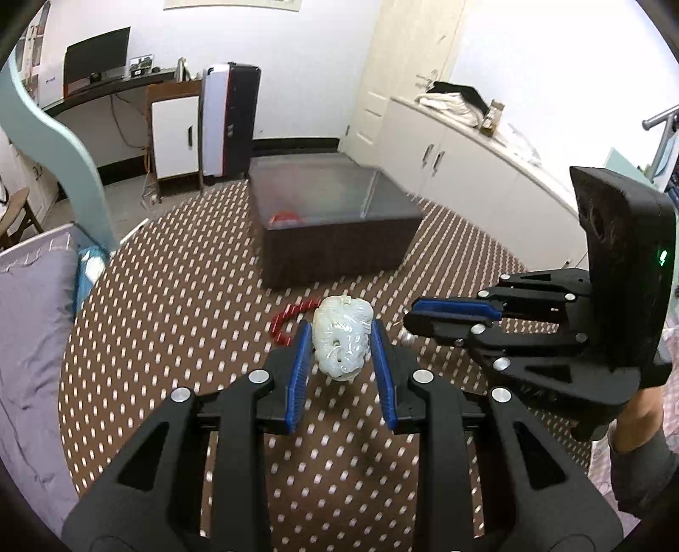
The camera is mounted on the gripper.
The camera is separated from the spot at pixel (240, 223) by twenty-six centimetres.
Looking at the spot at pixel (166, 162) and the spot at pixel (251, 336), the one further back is the spot at pixel (166, 162).
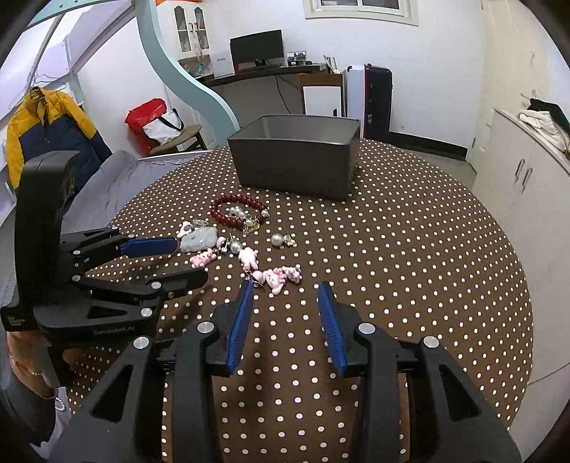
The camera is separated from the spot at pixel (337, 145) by nineteen centimetres.
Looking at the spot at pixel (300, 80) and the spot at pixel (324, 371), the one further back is the spot at pixel (300, 80).
